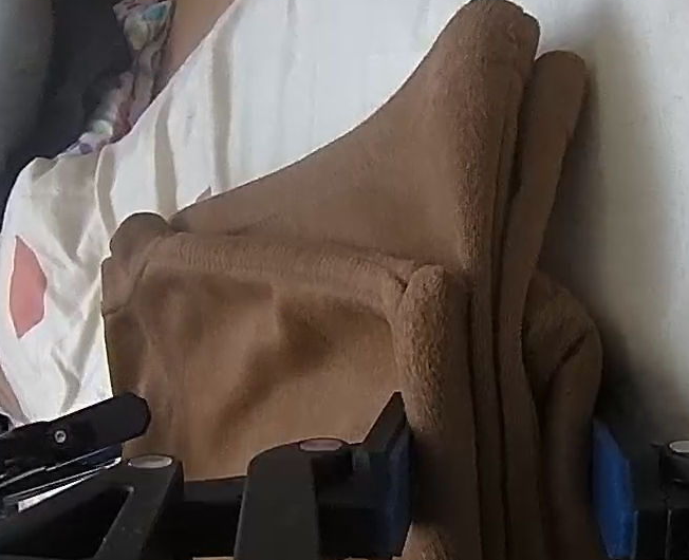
Find the distance between the surface at [523, 159] and the camera. No need to be exact. Write numbers in words.
=> Fourteen centimetres.
Distance of the surface at [395, 149] from camera < 20 centimetres?
=> Yep.
distance camera the surface at [435, 103]
No need to be exact. Write numbers in words.
=> Fifteen centimetres.
Along the viewing direction, how far away is the surface at [282, 269]? No need to be exact. Write numbers in words.
=> Eighteen centimetres.
How far away from the viewer does the surface at [566, 435] sit? No need to be exact. Write numbers in words.
=> Twelve centimetres.
